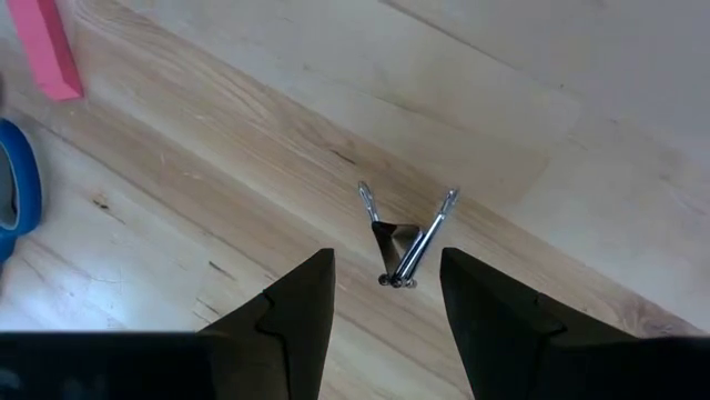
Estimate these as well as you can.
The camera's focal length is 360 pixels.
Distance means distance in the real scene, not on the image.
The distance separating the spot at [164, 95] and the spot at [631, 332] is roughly 0.20 meters.
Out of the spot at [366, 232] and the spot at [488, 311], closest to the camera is the spot at [488, 311].
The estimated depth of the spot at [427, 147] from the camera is 0.13 meters.
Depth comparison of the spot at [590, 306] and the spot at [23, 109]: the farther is the spot at [23, 109].
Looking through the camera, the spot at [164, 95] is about 0.15 meters away.
